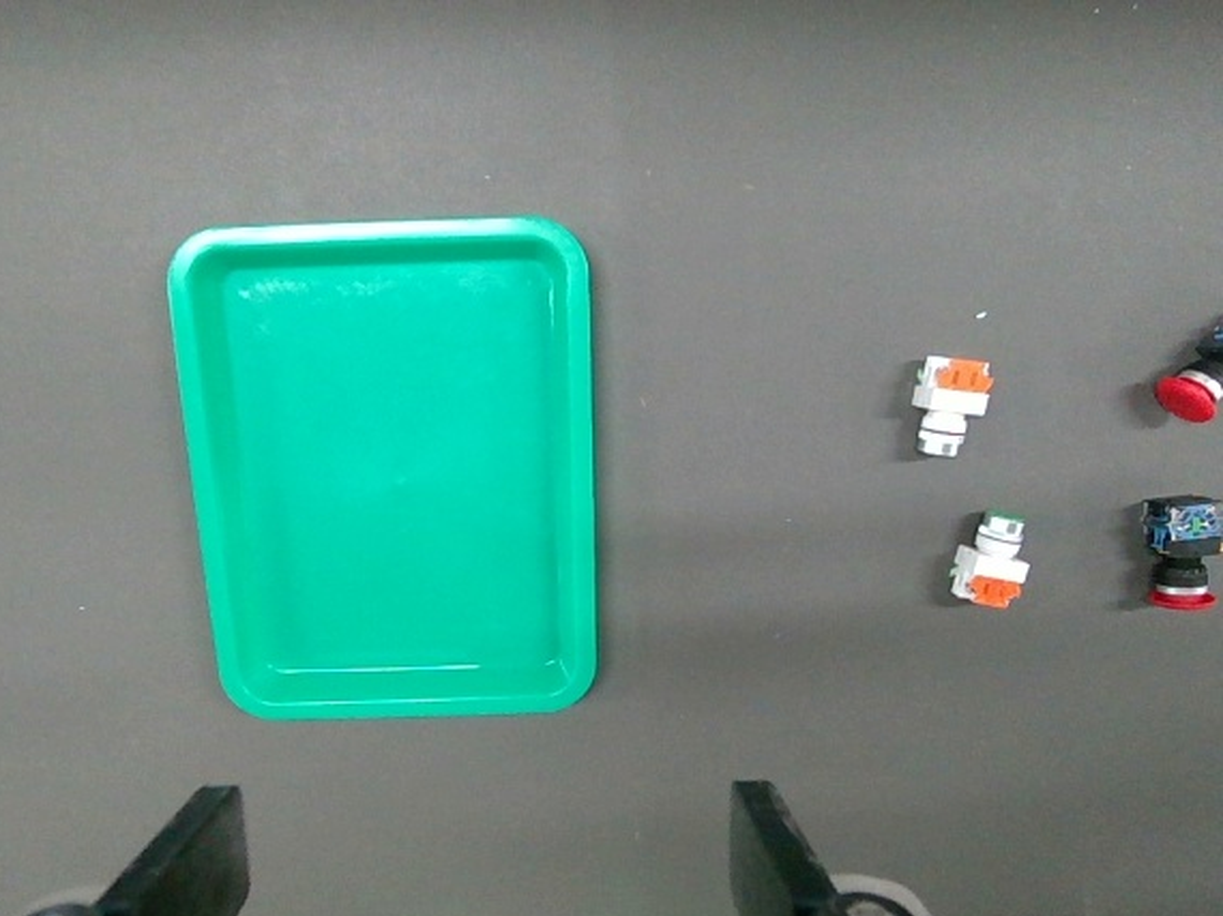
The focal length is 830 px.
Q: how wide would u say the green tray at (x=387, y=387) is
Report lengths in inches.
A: approximately 10.3in
